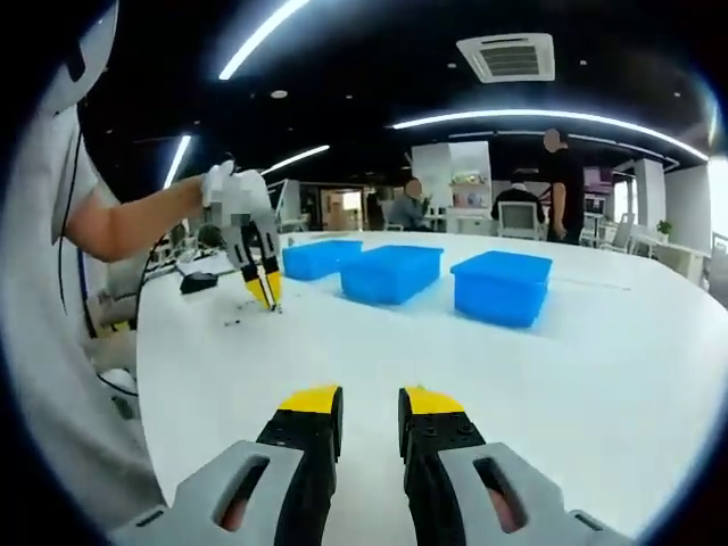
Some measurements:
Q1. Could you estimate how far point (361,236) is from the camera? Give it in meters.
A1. 1.17 m

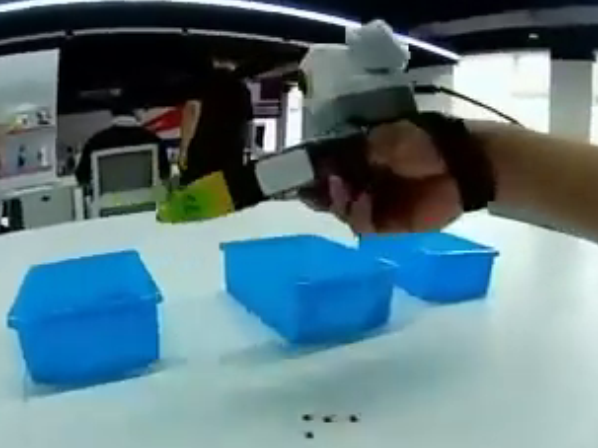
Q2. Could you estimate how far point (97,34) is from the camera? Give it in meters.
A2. 4.16 m

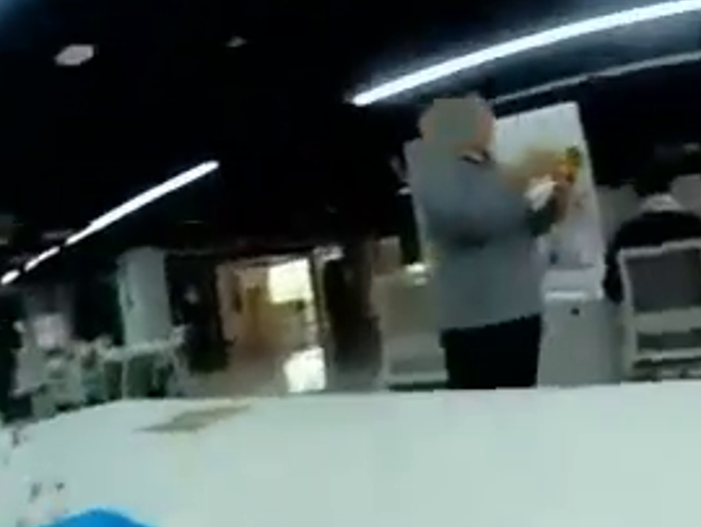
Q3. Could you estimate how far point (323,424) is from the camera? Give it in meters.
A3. 0.89 m

